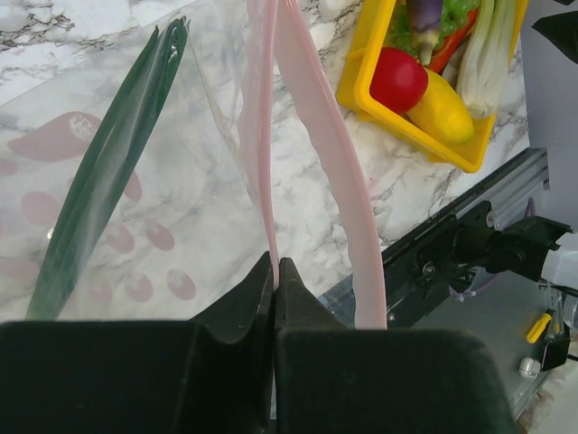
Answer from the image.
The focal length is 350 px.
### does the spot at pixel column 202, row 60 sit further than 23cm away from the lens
yes

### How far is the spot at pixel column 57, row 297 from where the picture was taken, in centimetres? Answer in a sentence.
The distance from the camera to the spot at pixel column 57, row 297 is 30.1cm.

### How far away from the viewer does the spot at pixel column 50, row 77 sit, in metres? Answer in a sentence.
The estimated depth of the spot at pixel column 50, row 77 from the camera is 0.275m.

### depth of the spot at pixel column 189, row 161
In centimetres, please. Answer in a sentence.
Measured from the camera, the spot at pixel column 189, row 161 is 34.2cm away.

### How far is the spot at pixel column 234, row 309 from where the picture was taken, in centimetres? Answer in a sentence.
The spot at pixel column 234, row 309 sits 8.7cm from the camera.

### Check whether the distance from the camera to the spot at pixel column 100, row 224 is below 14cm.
no

